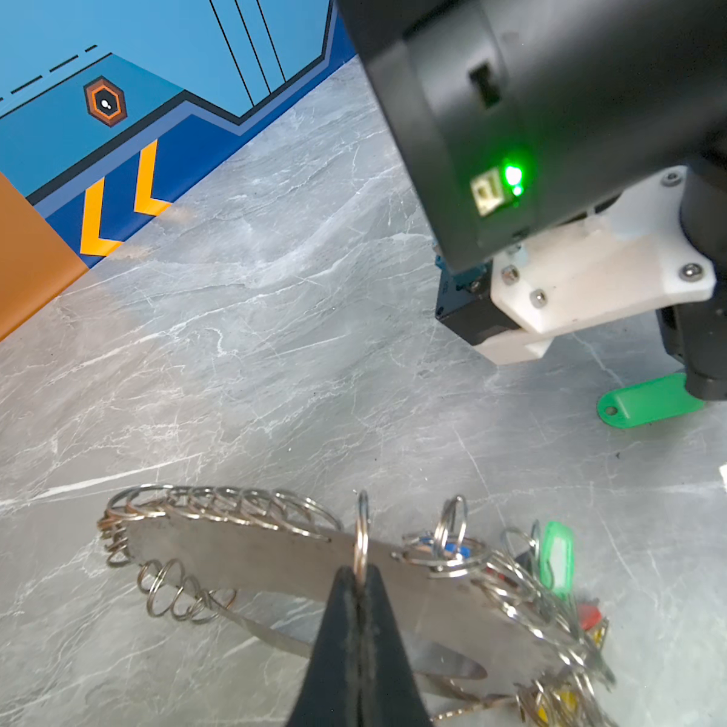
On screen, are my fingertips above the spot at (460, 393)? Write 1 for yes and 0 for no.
0.
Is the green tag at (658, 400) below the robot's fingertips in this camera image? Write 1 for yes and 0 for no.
0.
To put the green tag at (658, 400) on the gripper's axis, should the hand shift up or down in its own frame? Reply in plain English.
In the gripper frame, pointing straight at the green tag at (658, 400) requires the gripper to move down.
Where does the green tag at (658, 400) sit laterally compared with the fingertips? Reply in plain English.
For the fingers to line up with the green tag at (658, 400), the hand should shift 6.0 inches to the right.
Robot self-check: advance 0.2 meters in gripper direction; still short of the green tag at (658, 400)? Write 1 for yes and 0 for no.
0
